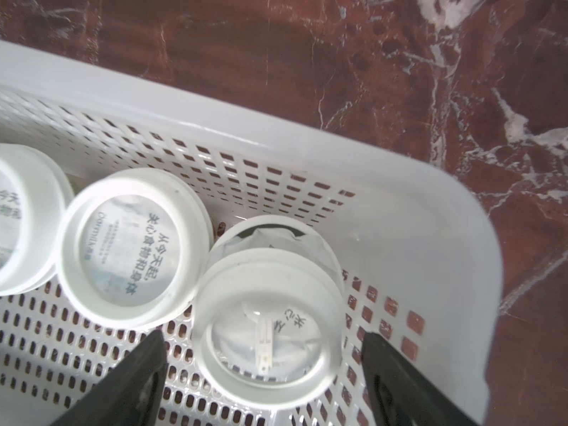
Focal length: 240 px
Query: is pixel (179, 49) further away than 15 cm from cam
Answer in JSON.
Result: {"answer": true}
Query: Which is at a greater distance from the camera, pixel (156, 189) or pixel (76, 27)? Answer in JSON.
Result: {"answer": "pixel (76, 27)"}
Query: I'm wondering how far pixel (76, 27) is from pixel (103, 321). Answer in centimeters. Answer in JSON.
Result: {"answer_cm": 22.5}
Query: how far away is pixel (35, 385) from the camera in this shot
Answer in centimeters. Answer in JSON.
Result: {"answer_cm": 17.7}
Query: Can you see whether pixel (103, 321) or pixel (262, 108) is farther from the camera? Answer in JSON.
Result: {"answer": "pixel (262, 108)"}
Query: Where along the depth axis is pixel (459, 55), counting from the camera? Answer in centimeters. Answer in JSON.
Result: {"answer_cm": 19.6}
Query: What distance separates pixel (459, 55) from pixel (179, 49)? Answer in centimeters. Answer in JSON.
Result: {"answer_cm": 22.0}
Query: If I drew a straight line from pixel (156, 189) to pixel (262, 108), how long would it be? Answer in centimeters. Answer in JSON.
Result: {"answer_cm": 11.8}
